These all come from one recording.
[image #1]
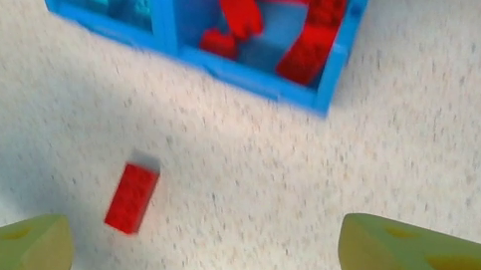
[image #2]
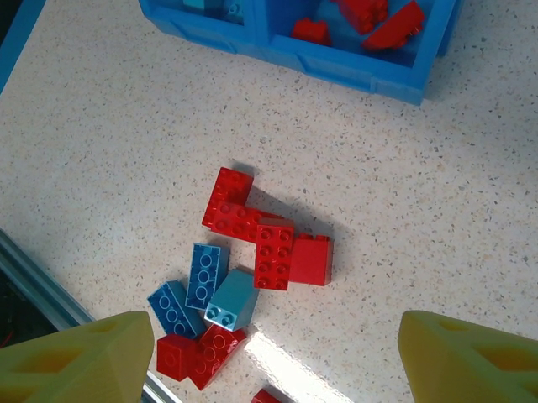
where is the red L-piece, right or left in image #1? left
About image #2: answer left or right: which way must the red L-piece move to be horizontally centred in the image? left
